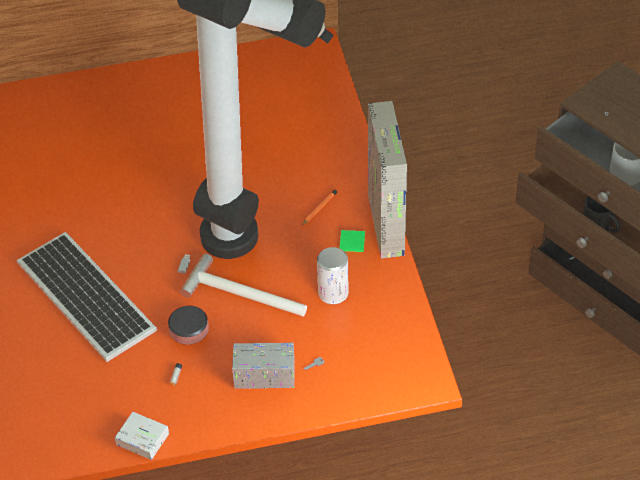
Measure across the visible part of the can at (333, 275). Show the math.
True size ≈ 6.4 cm
Edge pixels: (317, 275), (347, 275)
Size in pixels = 347 − 317 = 30 px
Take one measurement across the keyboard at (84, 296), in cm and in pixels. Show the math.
True size ≈ 12.9 cm
Edge pixels: (65, 314), (107, 276)
Size in pixels = √((107 − 65)² + (314 − 276)²) = 57 px
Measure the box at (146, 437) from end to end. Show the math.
True size ≈ 8.8 cm
Edge pixels: (122, 427), (161, 443)
Size in pixels = √((161 − 122)² + (443 − 427)²) = 42 px
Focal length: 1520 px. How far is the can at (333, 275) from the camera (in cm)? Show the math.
Depth = focal length × true size / size in pixels = 1520 × 6.4 / 30 = 324.3 cm
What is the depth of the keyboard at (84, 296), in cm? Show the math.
Depth = focal length × true size / size in pixels = 1520 × 12.9 / 57 = 344.0 cm
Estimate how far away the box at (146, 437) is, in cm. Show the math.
Depth = focal length × true size / size in pixels = 1520 × 8.8 / 42 = 318.5 cm
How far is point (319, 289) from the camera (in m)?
3.290
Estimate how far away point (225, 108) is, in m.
3.100
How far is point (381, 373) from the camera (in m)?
3.182
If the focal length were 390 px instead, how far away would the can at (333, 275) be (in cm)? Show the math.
Depth = focal length × true size / size in pixels = 390 × 6.4 / 30 = 83.2 cm
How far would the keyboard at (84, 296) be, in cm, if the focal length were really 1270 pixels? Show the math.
Depth = focal length × true size / size in pixels = 1270 × 12.9 / 57 = 287.4 cm
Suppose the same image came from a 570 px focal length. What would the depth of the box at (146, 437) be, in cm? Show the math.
Depth = focal length × true size / size in pixels = 570 × 8.8 / 42 = 119.4 cm
